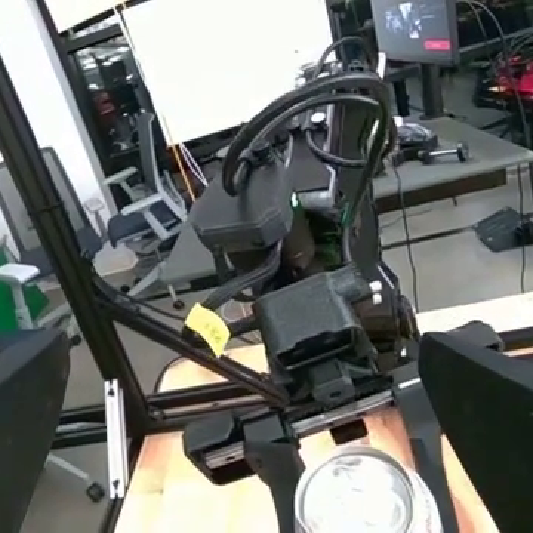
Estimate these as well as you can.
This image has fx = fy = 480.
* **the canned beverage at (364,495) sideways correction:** Right: 6.0 centimetres.
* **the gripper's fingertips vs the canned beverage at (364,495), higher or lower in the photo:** Higher.
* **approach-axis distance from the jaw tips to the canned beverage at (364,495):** 7.2 centimetres.
